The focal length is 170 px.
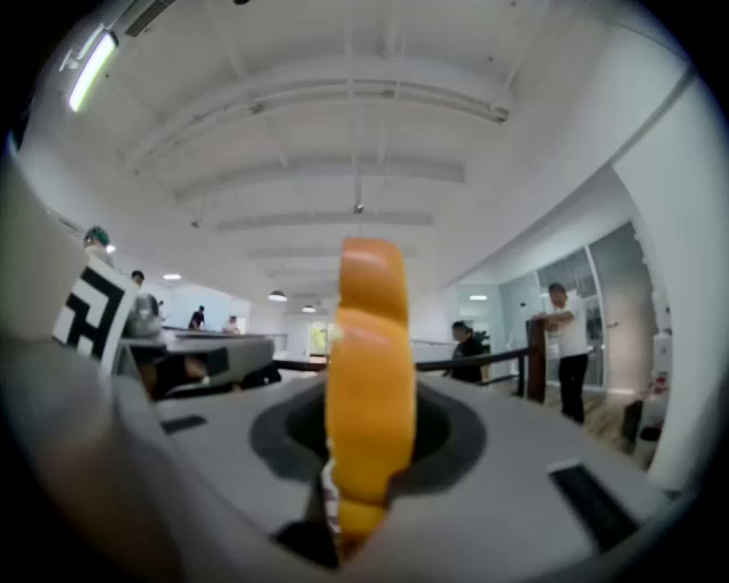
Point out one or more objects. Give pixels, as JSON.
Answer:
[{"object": "bread", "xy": [367, 364]}]

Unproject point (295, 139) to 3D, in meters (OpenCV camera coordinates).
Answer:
(-1.021, -2.062, 1.822)

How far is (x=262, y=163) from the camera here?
6.905 feet

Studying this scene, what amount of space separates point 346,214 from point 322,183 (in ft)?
3.22

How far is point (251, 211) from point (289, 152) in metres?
1.98

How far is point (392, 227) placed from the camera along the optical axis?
3956 mm

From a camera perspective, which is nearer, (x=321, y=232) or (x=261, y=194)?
(x=261, y=194)

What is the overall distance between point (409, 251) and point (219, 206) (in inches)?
200.27

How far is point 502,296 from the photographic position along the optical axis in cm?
383.1

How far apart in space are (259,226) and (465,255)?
14.567ft

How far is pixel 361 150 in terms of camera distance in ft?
6.88

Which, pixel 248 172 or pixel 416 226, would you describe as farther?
pixel 416 226

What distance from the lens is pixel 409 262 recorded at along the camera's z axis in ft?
17.60

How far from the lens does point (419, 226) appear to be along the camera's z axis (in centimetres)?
376.5

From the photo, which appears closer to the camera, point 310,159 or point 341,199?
point 310,159

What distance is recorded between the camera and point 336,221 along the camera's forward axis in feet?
11.91

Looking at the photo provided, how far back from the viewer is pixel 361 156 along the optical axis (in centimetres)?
219.0

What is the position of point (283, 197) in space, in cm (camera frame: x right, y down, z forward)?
(-173.0, -182.2, 299.4)
